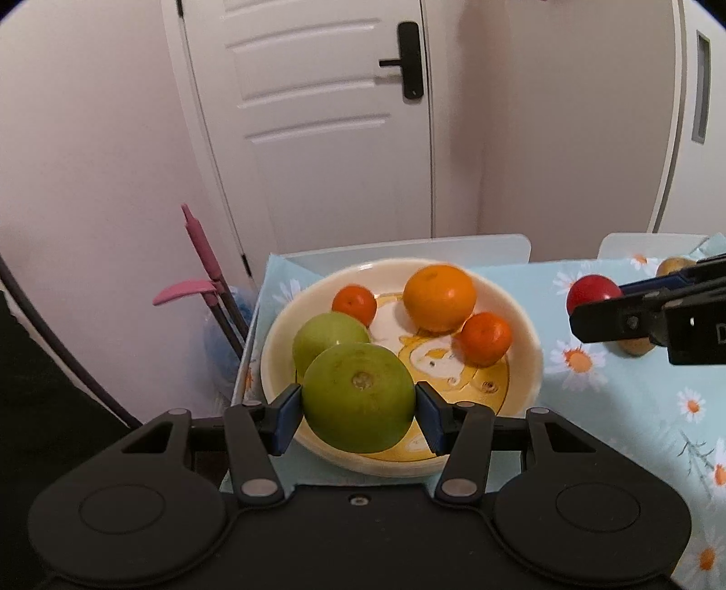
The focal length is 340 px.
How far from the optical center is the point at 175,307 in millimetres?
874

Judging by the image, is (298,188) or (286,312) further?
(298,188)

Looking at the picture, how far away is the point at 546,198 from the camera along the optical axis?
707mm

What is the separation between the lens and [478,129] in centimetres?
98.3

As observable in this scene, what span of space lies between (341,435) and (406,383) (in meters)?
0.03

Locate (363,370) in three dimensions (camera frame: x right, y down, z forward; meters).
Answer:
(0.002, 0.022, 0.132)

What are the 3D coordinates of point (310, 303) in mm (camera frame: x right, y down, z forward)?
(-41, -8, 281)

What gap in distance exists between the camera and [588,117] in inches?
17.66

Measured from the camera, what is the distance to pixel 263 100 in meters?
0.90

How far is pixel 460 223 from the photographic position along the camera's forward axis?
1240 mm

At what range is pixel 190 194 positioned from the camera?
3.209 ft

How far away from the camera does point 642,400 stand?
0.635 feet

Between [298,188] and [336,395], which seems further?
[298,188]

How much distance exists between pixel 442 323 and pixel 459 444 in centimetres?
17.7

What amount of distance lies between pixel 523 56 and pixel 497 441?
91.5cm

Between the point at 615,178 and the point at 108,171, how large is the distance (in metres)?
1.03

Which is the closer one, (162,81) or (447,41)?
(162,81)
